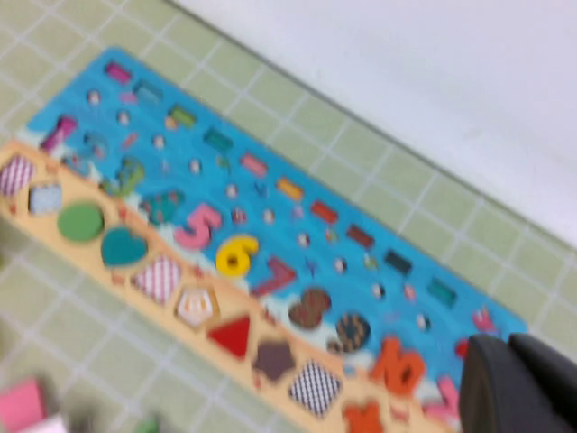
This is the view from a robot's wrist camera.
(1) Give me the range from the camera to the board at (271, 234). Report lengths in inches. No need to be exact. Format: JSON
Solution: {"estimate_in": 19}
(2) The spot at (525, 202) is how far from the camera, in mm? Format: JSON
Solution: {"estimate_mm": 506}
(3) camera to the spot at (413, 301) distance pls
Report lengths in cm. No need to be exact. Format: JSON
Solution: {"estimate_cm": 48}
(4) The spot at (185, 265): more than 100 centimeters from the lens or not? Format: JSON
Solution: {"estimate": false}
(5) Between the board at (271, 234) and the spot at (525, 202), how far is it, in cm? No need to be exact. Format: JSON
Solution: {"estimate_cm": 24}
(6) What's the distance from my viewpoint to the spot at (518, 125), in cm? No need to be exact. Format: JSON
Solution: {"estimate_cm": 44}
